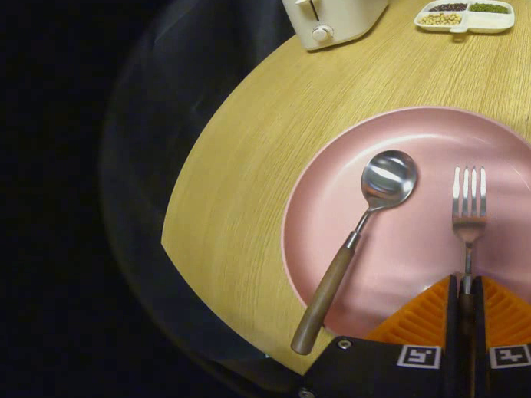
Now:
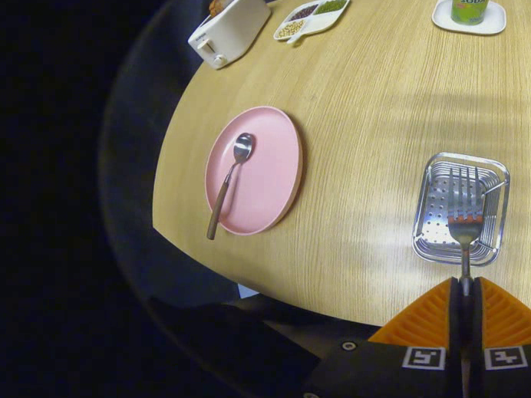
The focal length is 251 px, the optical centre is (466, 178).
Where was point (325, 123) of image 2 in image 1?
out of view
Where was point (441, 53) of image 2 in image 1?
out of view
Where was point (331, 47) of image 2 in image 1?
[523, 56]
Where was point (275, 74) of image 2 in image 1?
[434, 70]
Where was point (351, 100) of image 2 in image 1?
out of view
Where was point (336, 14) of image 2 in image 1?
[507, 17]
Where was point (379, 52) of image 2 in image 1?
out of view
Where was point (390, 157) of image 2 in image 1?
out of view
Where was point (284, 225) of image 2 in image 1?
hidden
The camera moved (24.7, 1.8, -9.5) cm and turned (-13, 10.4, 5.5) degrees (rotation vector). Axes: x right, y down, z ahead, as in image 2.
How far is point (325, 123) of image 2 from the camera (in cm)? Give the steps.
Same point in image 1: out of view, so can't triangulate
Estimated depth ≈ 31.0 cm
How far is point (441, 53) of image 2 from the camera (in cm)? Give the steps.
Same point in image 1: out of view, so can't triangulate
Estimated depth ≈ 35.8 cm
